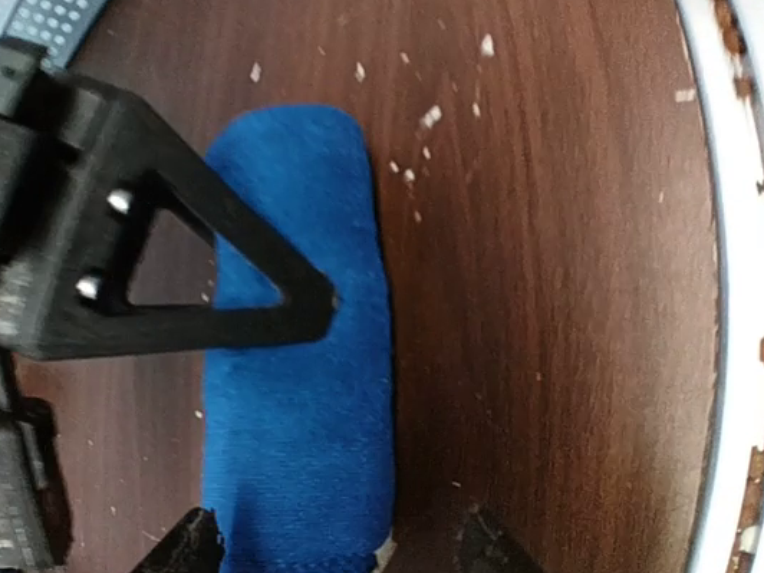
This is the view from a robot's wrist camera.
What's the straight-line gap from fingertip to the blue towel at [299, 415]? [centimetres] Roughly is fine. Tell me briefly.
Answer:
Around 4 cm, I'd say.
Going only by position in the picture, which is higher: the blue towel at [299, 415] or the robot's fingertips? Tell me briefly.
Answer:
The blue towel at [299, 415] is higher in the picture.
